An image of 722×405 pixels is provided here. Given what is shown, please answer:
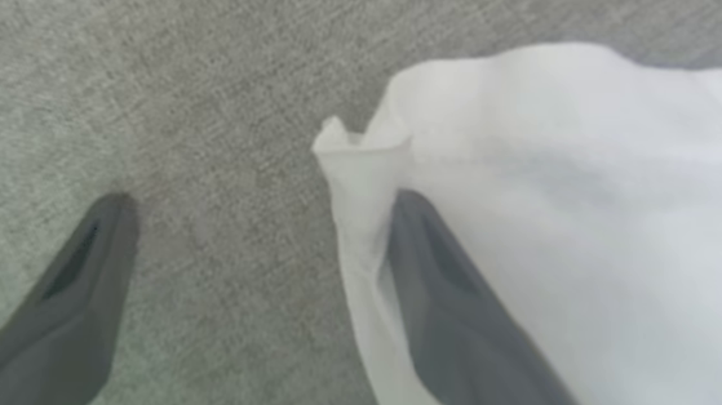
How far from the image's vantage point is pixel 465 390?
0.252 feet

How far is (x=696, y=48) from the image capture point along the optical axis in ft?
0.35

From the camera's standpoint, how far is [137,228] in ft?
0.31

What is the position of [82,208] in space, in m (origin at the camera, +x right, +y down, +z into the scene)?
(-0.044, 0.001, 0.096)

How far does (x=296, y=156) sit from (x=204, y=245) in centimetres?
2.0

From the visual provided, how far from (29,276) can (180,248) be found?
2.4 cm

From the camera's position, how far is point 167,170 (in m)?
0.10

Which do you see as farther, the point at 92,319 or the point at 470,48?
the point at 470,48

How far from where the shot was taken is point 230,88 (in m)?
0.10

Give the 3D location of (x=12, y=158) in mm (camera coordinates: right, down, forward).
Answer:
(-56, -7, 95)

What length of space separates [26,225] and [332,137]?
0.05 metres

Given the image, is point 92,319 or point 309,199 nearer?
point 92,319

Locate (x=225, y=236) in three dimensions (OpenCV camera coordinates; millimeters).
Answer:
(-21, 5, 97)

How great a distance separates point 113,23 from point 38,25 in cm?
1.3

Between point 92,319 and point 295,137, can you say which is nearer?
point 92,319

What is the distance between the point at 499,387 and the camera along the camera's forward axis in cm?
7.3

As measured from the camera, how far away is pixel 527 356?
7.5 cm

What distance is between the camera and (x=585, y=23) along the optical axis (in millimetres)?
104

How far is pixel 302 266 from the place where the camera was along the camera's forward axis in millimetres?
98
